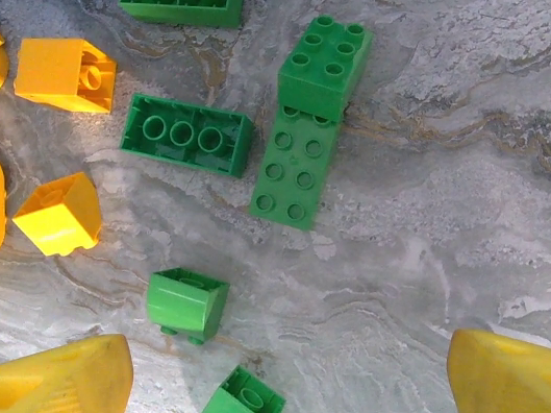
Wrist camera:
Moving the small green block at pixel column 185, row 301 the greatest distance sideways to touch a side border, which border, left or right, would it touch? Answer: Right
Project the centers of the small green block at pixel column 185, row 301 and the yellow brick at pixel column 66, row 73 onto the image's horizontal axis. Which end of the resulting interval, left or right, comes from the yellow brick at pixel column 66, row 73? Answer: Left
If this picture were rotated 90 degrees clockwise, which of the small green block at pixel column 185, row 301 or the yellow brick at pixel column 66, row 73 would be further left? Answer: The small green block
Would pulling the yellow brick at pixel column 66, row 73 to the left bring it closer to the centre of the photo? Answer: No
